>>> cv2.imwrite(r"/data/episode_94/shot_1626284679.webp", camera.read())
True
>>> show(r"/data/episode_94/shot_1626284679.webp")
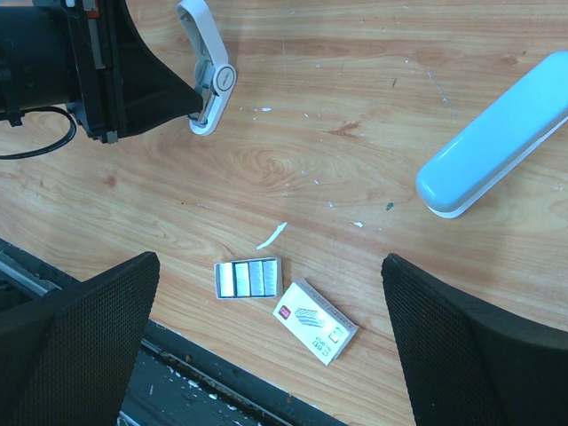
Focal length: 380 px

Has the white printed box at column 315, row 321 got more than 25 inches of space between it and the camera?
no

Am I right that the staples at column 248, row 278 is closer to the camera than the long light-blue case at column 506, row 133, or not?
no

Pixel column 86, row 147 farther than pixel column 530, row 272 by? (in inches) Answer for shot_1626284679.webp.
approximately 8.3 inches

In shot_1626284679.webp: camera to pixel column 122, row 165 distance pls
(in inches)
approximately 15.8 inches

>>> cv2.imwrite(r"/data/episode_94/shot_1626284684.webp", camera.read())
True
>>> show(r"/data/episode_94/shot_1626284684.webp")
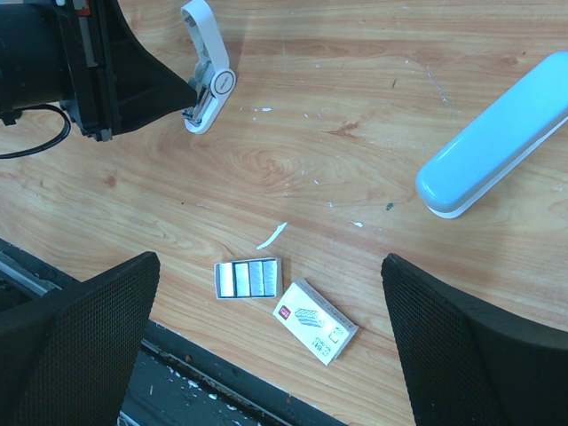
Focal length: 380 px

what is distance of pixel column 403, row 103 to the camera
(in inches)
approximately 10.5 inches

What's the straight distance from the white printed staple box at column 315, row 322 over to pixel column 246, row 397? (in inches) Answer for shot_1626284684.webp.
approximately 4.3 inches

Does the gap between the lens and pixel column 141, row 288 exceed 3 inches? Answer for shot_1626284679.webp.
yes

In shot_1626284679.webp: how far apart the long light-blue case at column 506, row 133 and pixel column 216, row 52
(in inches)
approximately 8.8 inches

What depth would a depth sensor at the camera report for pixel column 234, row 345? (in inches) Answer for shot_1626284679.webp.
approximately 12.4 inches

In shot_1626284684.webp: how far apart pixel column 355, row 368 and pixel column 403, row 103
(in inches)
approximately 7.4 inches

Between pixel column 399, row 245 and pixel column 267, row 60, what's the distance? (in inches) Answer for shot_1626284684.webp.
approximately 7.5 inches

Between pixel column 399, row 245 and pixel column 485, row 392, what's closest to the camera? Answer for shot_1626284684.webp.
pixel column 485, row 392

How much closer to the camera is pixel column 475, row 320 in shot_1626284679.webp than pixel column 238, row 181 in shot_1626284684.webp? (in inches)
9.7 inches

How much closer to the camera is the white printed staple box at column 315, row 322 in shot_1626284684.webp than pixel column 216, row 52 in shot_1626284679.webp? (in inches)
1.8 inches

